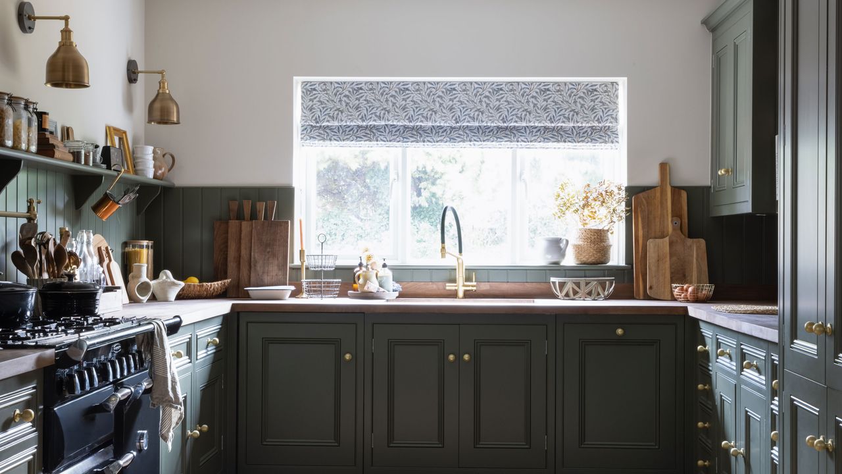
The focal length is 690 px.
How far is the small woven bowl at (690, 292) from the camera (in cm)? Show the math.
Opposite edges: (671, 290), (713, 290)
True span ~ 21.9 cm
Span in the image = 713 - 671 = 42 px
Depth = focal length * true span / span in the image = 690 * 21.9 / 42 = 359.8 cm
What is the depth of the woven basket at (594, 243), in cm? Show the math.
Opposite edges: (572, 246), (611, 246)
True span ~ 22.2 cm
Span in the image = 611 - 572 = 39 px
Depth = focal length * true span / span in the image = 690 * 22.2 / 39 = 392.8 cm
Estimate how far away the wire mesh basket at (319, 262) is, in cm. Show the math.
Opposite edges: (305, 261), (336, 261)
True span ~ 17.2 cm
Span in the image = 336 - 305 = 31 px
Depth = focal length * true span / span in the image = 690 * 17.2 / 31 = 382.8 cm
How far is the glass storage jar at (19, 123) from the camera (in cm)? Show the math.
Opposite edges: (19, 96), (21, 150)
True span ~ 20.2 cm
Span in the image = sqrt((21 - 19)**2 + (150 - 96)**2) = 54 px
Depth = focal length * true span / span in the image = 690 * 20.2 / 54 = 258.1 cm
